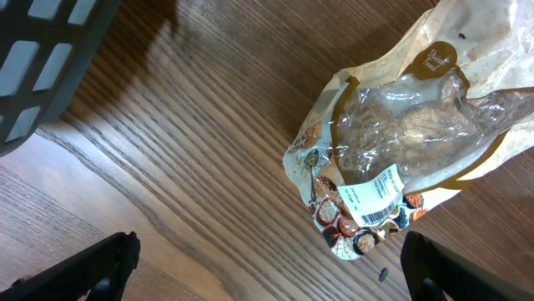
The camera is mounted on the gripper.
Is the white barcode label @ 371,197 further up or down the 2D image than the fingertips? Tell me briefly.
The white barcode label @ 371,197 is further up in the 2D image.

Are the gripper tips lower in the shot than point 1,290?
No.

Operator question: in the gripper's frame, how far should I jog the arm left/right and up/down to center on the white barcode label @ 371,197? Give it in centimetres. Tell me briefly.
Shift 6.7 cm right and 3.2 cm down.

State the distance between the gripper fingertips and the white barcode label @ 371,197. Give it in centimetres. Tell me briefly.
Around 10.4 cm, I'd say.

